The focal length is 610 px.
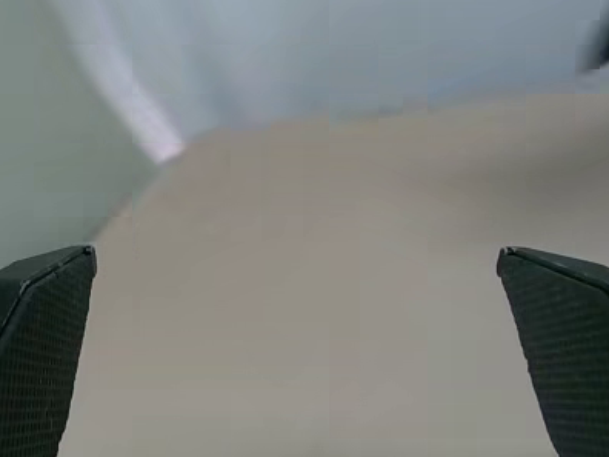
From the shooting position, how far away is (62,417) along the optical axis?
8.4 centimetres

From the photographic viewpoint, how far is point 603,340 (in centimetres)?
8.1

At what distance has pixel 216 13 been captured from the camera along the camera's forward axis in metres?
0.886

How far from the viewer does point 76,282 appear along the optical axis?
0.091m

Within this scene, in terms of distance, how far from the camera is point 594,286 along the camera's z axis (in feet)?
0.272

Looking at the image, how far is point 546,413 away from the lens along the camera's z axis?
9.6 cm

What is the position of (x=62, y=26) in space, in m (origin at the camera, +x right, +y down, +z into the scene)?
(-0.354, -0.297, 0.848)

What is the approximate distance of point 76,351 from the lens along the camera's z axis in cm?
9.0

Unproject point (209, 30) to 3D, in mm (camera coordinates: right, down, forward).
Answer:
(-143, -301, 903)

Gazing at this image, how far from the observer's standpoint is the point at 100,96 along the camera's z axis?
0.903 m

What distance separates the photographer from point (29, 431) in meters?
0.070
